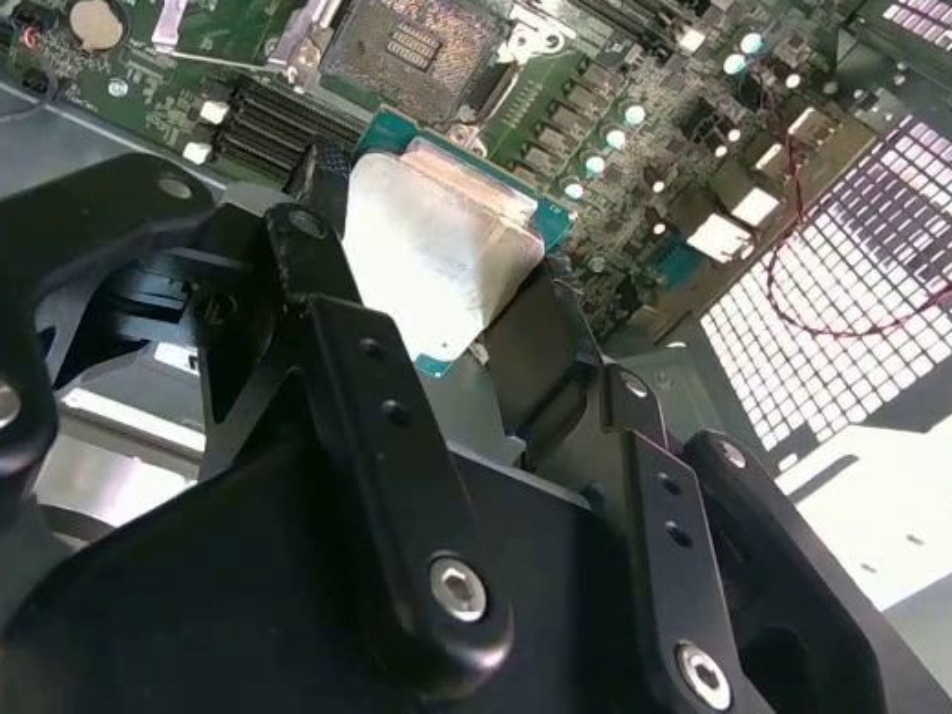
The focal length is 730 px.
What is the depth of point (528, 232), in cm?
14.2
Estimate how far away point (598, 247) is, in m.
0.34
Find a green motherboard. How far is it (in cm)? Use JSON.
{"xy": [616, 15], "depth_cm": 27.7}
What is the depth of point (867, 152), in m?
0.27
